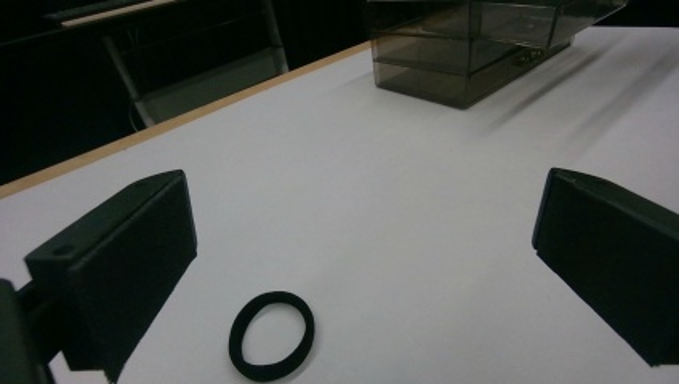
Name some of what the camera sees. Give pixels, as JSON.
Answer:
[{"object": "ring", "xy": [271, 335]}]

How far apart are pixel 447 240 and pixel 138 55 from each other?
1.721m

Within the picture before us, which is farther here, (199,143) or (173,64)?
(173,64)

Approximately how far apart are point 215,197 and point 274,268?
0.112 m

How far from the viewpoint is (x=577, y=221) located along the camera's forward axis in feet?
0.257

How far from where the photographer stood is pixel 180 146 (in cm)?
40.3

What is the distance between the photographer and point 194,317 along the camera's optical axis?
203 millimetres

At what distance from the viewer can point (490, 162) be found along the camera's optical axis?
0.918ft

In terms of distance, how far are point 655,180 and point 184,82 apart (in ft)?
5.727

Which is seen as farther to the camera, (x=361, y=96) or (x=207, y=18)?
(x=207, y=18)

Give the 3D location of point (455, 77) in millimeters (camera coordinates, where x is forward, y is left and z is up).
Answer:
(346, -116, 115)

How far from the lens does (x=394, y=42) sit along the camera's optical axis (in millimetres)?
384

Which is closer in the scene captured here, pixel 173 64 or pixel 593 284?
pixel 593 284

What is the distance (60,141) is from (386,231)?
5.920 ft

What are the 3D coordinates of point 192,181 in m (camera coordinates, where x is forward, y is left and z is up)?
(0.332, 0.140, 0.010)

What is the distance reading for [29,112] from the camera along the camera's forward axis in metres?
1.413

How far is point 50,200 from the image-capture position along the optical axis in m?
0.347

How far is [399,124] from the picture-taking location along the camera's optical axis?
360 mm
